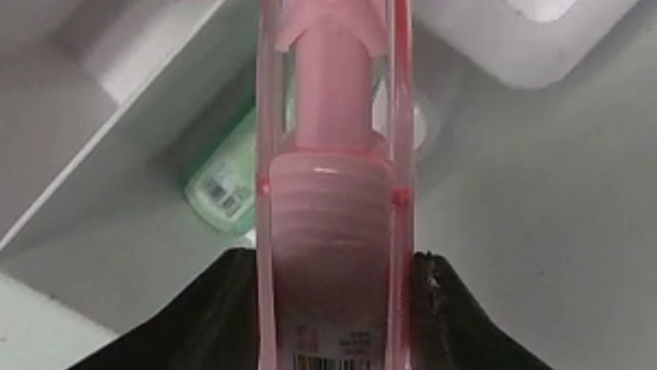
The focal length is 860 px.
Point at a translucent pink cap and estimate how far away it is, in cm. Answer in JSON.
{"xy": [336, 25], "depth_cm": 12.8}
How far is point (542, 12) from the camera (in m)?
0.23
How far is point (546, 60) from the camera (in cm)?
17.4
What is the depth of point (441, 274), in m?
0.13
